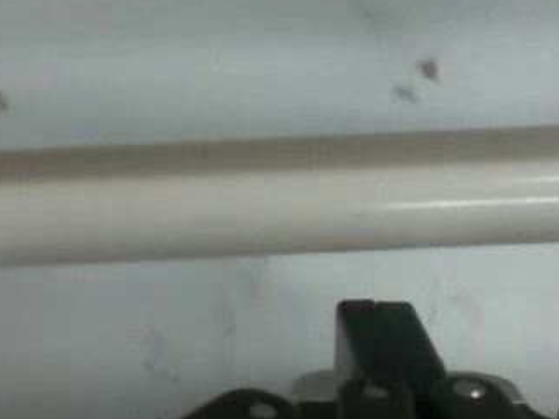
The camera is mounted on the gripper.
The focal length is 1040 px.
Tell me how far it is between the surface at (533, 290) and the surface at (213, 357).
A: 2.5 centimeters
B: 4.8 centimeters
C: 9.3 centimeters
C
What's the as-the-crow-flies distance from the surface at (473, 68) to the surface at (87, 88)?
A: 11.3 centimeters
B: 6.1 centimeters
A
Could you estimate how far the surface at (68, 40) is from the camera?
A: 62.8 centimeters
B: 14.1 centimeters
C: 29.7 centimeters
C
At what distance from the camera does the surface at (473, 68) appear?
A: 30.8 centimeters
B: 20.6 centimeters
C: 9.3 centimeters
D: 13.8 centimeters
A
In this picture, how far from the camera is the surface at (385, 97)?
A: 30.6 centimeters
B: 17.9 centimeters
A
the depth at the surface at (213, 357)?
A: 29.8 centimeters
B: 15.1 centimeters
A
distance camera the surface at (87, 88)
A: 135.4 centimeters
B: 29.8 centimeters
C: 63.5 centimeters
B
